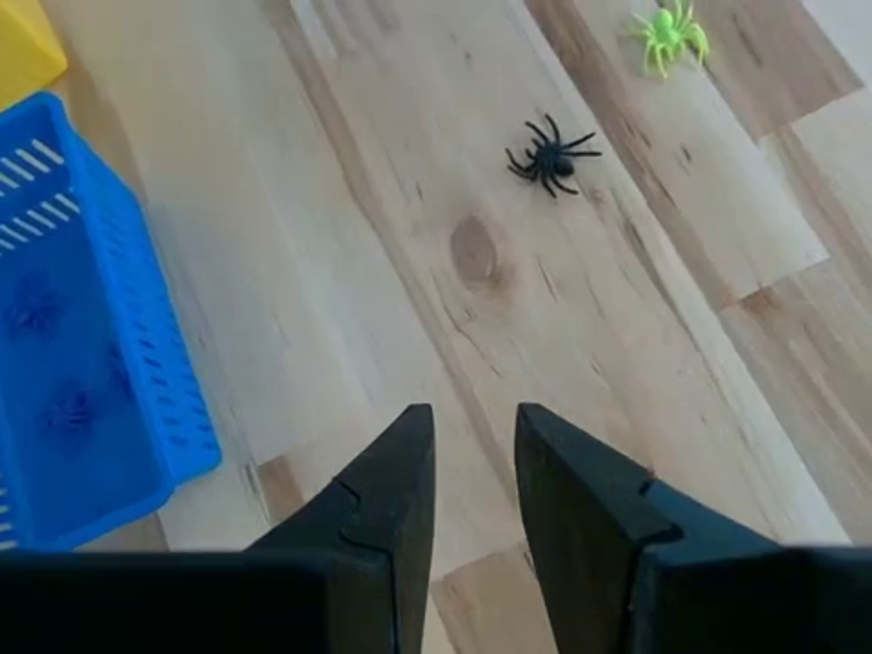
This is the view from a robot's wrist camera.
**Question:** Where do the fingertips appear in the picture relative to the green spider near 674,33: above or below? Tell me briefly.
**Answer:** The fingertips appear below the green spider near 674,33 in the picture.

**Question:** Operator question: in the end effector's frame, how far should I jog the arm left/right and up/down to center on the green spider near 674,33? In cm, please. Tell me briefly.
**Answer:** Move the gripper 8.6 centimetres right and 8.2 centimetres up.

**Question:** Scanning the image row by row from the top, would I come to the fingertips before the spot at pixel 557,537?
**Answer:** Yes.

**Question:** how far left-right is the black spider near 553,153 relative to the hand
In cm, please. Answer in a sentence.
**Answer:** The TCP must translate sideways to align with the black spider near 553,153, by 3.9 centimetres right.

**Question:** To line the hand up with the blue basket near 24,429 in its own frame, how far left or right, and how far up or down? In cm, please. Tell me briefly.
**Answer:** Shift 17.9 centimetres left and 7.1 centimetres down.

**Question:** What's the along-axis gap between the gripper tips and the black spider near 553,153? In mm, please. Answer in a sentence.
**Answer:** To be level with the black spider near 553,153, the gripper must still advance 141 millimetres.

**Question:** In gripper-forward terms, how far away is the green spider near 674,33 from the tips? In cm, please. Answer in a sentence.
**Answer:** Along where the gripper points, the separation between its tips and the green spider near 674,33 is 15.7 centimetres.

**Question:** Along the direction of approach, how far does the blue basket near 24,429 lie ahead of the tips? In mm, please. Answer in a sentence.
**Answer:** Depth-wise, along the approach, the blue basket near 24,429 lies in front of the fingers by 119 millimetres.

